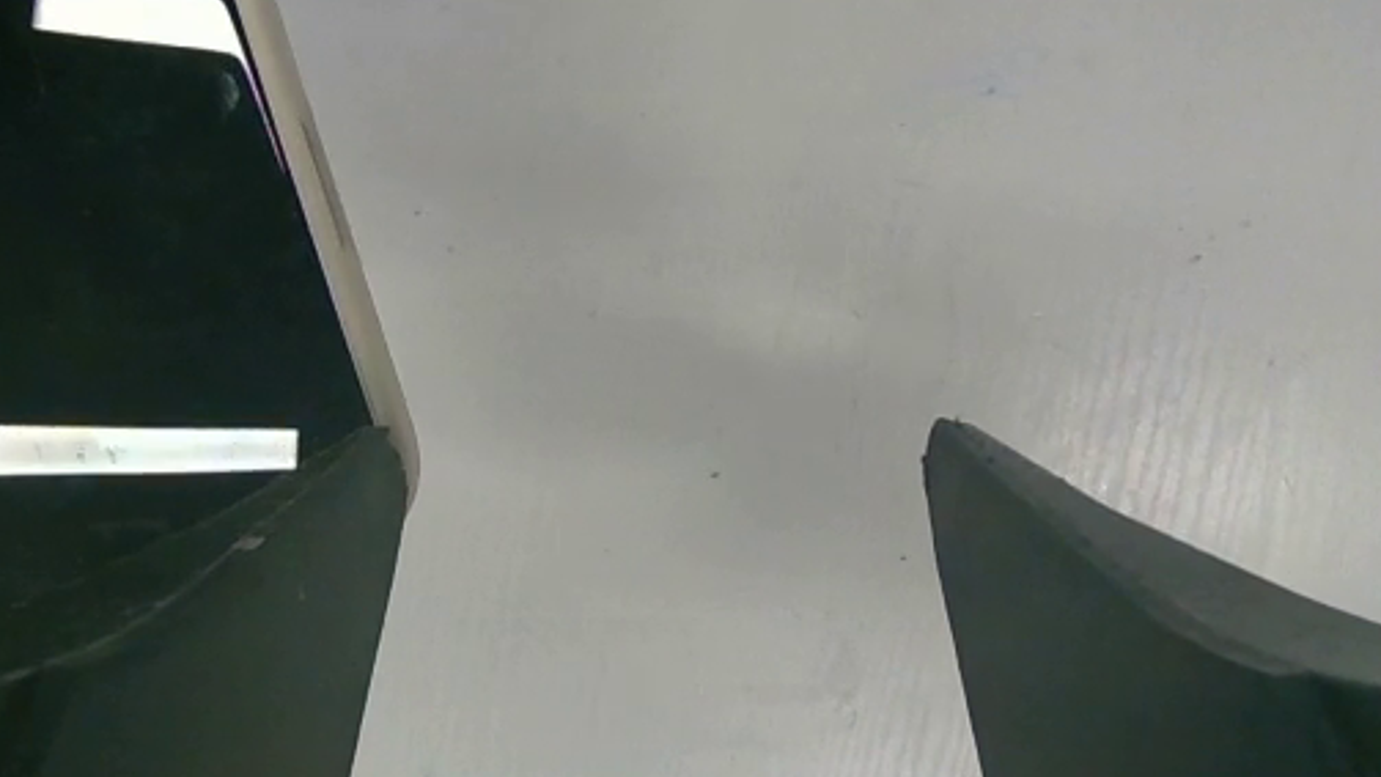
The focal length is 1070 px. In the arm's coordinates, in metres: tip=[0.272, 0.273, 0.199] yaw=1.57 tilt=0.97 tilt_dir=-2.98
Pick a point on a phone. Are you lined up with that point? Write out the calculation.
Phone: at (80, 297)
Spot straight below the gripper: (811, 422)
Gap right in the picture ≈ -0.073 m
Gap up in the picture ≈ 0.021 m
Picture right, in the arm's axes = (cos(yaw), sin(yaw)) = (cos(1.57), sin(1.57)) = (0.001, 1.000)
Picture up, in the arm's axes = (-sin(yaw), cos(yaw)) = (-1.000, 0.001)
Move = gap right × picture right + gap up × picture up = -0.073 × (0.001, 1.000) + 0.021 × (-1.000, 0.001) = (-0.021, -0.073) m
Goal = tip + move = (0.272, 0.273) + (-0.021, -0.073) = (0.251, 0.200) m
Length of the move = √((-0.021)² + (-0.073)²) = 0.076 m
Lined up (within 0.02 m)? 0.076 ≥ 0.02, so no
